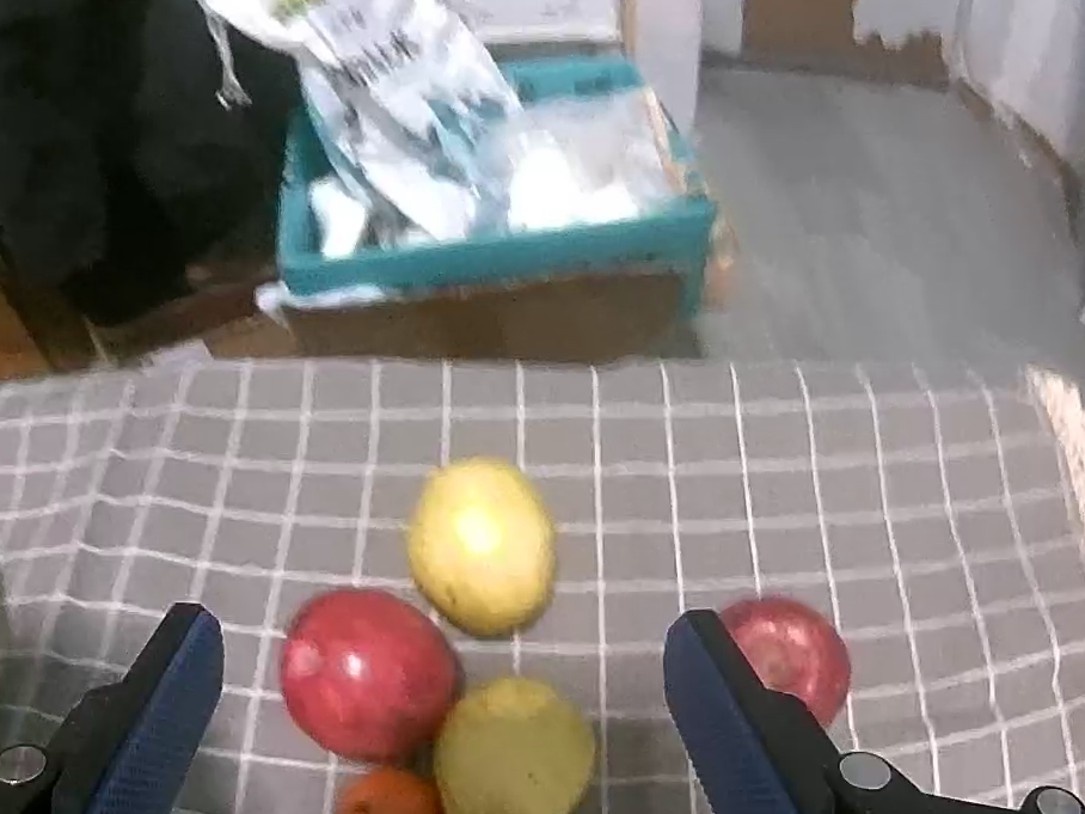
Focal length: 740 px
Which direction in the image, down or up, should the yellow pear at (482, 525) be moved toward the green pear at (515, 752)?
Down.

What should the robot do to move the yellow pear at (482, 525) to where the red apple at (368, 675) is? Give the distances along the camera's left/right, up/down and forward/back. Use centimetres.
4.5 cm to the left, 5.4 cm down, 4.1 cm back.

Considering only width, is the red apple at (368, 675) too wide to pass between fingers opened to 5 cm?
Yep.

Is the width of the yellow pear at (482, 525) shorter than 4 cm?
Nope.

